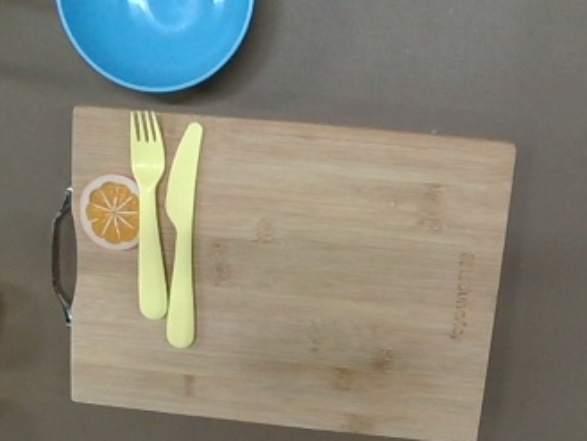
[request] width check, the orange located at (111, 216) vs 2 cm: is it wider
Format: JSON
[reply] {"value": true}
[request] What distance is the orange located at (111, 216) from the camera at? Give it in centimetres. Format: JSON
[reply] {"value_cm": 52.5}
